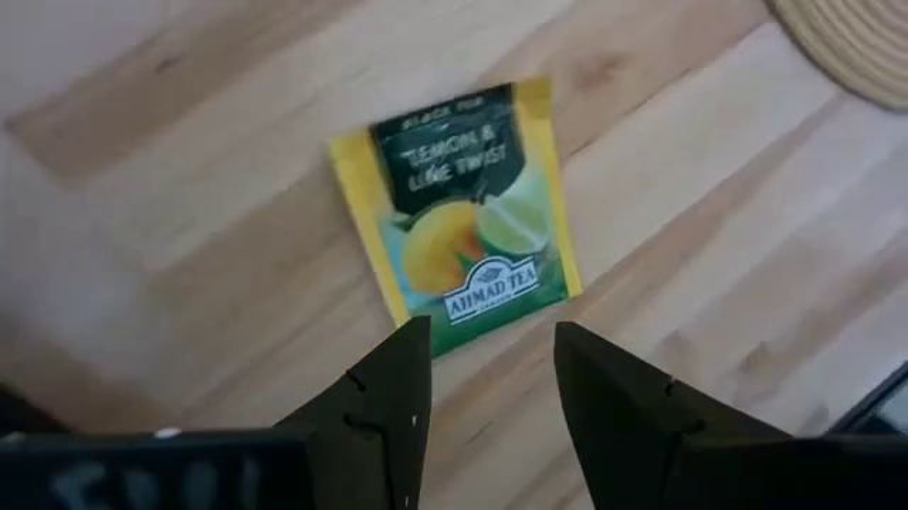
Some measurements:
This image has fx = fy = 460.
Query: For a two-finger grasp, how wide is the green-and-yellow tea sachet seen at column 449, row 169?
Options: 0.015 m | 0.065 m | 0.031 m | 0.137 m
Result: 0.065 m
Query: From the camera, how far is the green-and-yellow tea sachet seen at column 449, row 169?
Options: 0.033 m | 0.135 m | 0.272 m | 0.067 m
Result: 0.135 m
